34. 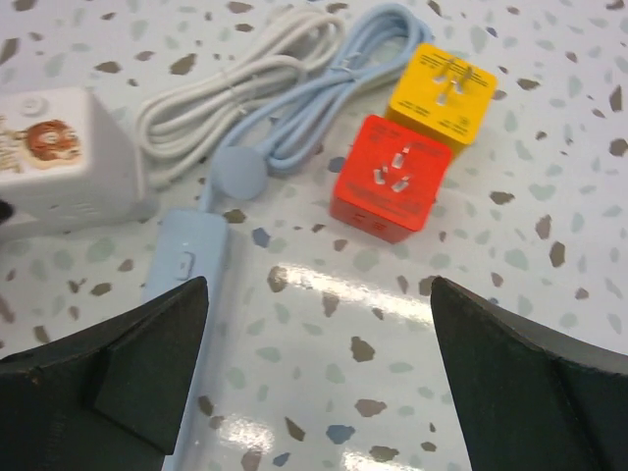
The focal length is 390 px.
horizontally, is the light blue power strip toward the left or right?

left

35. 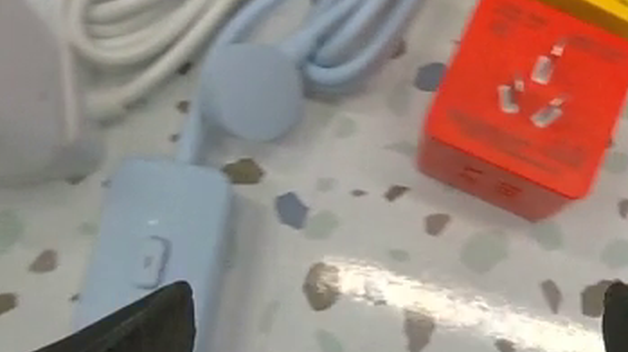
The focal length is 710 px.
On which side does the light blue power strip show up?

left

